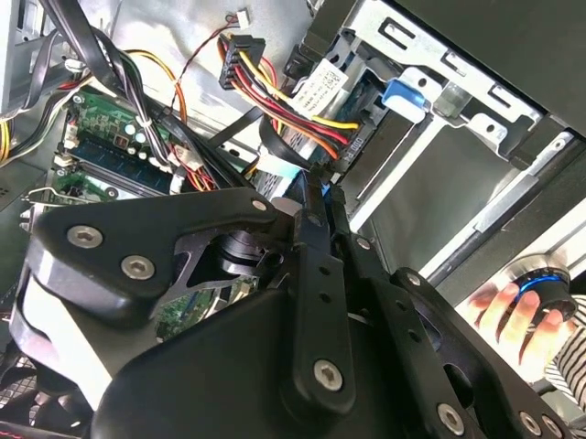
[INFO] the blue-ringed knob near (540, 284) depth value (millimeters): 374
[INFO] nearer the camera, the surface at (290, 22) or the surface at (89, 52): surface at (89, 52)
[INFO] z offset the surface at (323, 144) from the surface at (365, 412) (millimeters): 86
